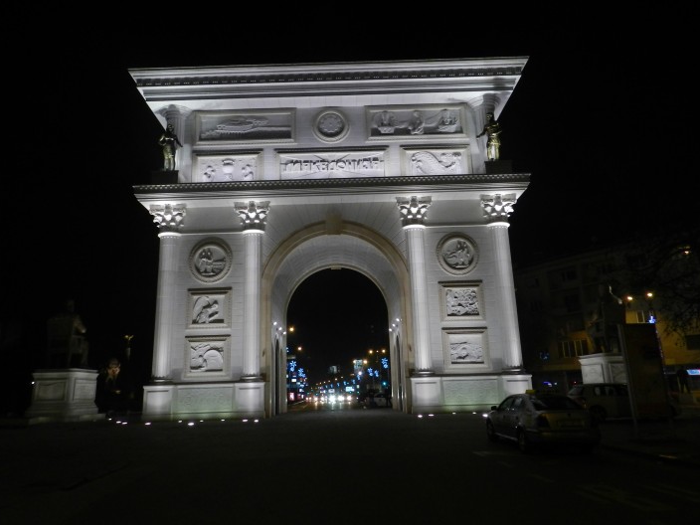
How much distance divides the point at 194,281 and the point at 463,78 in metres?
16.5

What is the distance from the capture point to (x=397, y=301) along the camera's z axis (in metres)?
33.2

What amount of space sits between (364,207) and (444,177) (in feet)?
13.5

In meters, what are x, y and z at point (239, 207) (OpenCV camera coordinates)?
(-5.29, -2.64, 26.70)

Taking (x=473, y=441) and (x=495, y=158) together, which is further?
(x=495, y=158)

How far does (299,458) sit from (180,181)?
62.0ft

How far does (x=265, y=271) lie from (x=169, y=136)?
7.94m

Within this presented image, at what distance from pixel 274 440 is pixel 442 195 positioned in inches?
627

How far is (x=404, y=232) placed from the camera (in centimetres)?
2699

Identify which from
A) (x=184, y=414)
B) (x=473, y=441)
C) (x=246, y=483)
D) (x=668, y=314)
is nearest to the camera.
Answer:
(x=246, y=483)

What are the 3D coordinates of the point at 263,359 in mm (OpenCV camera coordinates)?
(-3948, 4446, 25851)

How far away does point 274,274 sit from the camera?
27.9 m

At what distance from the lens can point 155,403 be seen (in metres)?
23.8

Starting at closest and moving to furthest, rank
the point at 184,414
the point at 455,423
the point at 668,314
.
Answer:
the point at 455,423 → the point at 184,414 → the point at 668,314

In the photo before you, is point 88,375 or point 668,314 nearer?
point 88,375

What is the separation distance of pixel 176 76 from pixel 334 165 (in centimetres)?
884

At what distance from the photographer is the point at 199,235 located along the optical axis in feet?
87.5

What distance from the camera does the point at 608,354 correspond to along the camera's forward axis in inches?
958

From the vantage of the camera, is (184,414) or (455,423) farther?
(184,414)

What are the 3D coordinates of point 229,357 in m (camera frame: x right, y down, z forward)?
(-5.39, 4.23, 25.09)

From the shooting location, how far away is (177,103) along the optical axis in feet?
91.1

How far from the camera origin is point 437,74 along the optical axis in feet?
91.3

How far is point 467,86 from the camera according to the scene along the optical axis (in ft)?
92.3
